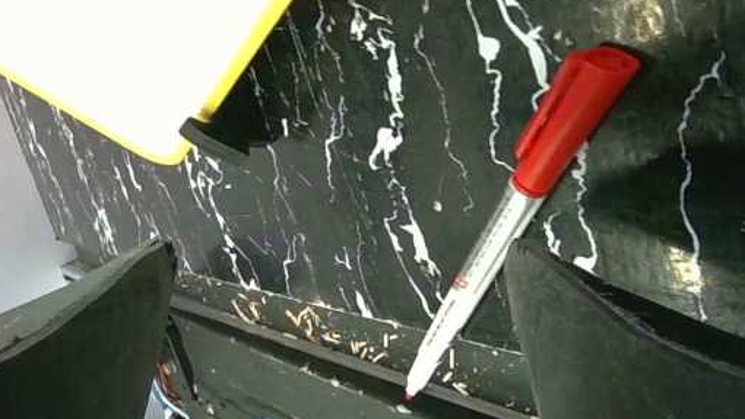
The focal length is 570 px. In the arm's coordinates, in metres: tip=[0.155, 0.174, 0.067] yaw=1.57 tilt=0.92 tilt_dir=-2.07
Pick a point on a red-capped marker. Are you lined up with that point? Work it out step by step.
Red-capped marker: at (595, 75)
Where the gripper would land if lowered straight down: (482, 186)
Offset right in the image ≈ 0.035 m
Offset up in the image ≈ 0.047 m
Image right, in the arm's axes = (cos(yaw), sin(yaw)) = (cos(1.57), sin(1.57)) = (0.001, 1.000)
Image up, in the arm's axes = (-sin(yaw), cos(yaw)) = (-1.000, 0.001)
Move = offset right × image right + offset up × image up = 0.035 × (0.001, 1.000) + 0.047 × (-1.000, 0.001) = (-0.047, 0.035) m
Goal = tip + move = (0.155, 0.174) + (-0.047, 0.035) = (0.108, 0.209) m
Length of the move = √((-0.047)² + 0.035²) = 0.059 m
Lined up (within 0.02 m)? 0.059 ≥ 0.02, so no
